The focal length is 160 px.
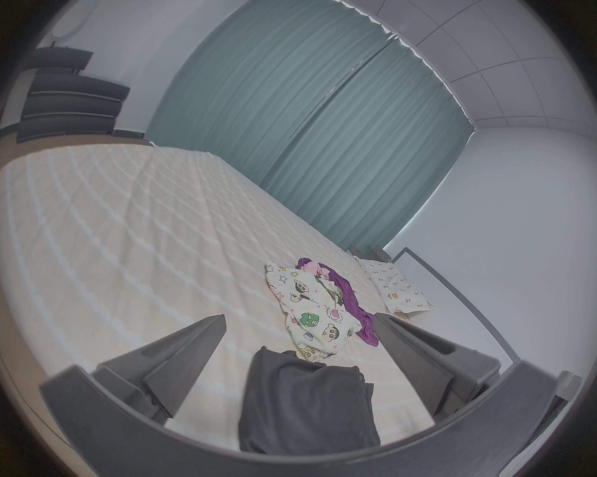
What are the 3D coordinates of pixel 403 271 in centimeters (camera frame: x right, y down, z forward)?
(101.0, 31.7, 136.4)

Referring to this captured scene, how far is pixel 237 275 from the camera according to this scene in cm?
38.2

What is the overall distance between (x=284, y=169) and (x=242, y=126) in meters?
0.617

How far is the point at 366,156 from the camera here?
1482 millimetres

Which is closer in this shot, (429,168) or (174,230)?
(174,230)

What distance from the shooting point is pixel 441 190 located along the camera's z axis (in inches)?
57.74

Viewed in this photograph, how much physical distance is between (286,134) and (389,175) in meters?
1.155

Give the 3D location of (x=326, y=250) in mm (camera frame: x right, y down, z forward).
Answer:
(201, 83, 1117)

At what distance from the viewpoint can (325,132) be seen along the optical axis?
1.397 m

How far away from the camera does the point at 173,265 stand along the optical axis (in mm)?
271

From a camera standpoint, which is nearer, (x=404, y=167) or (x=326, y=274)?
(x=326, y=274)

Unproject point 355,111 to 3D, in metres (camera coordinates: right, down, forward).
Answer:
(0.579, -1.278, 1.305)

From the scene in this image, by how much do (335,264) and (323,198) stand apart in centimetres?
88.0

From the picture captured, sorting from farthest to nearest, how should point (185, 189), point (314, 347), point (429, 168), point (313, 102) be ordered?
1. point (429, 168)
2. point (313, 102)
3. point (185, 189)
4. point (314, 347)

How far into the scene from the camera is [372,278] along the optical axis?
1.232m

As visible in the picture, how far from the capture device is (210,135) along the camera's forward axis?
1372 mm

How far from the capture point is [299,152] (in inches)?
58.08

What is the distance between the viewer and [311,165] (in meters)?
1.523

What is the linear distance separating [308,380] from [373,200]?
5.835ft

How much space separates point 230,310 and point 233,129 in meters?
1.711

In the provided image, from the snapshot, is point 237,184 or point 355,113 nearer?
point 237,184

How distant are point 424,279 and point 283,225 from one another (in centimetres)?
125.4

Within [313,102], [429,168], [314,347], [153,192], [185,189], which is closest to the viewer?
[314,347]
